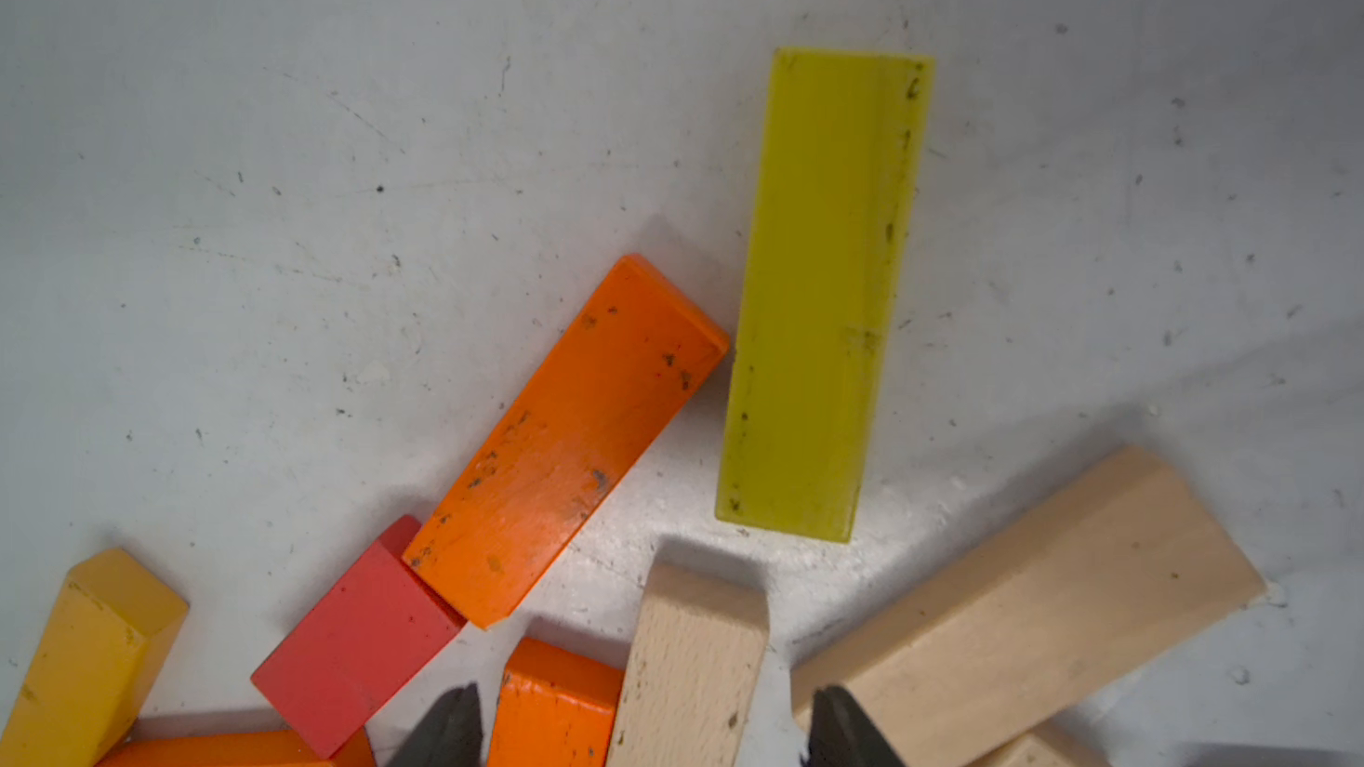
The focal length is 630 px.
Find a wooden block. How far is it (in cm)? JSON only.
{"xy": [686, 727], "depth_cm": 14.4}
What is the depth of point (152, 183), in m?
0.16
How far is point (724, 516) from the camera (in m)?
0.13
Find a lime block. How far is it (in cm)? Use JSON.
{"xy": [827, 291], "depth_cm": 12.1}
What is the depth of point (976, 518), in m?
0.14
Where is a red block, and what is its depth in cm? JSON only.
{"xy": [357, 640], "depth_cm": 15.7}
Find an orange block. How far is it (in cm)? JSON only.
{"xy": [549, 763], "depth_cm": 15.3}
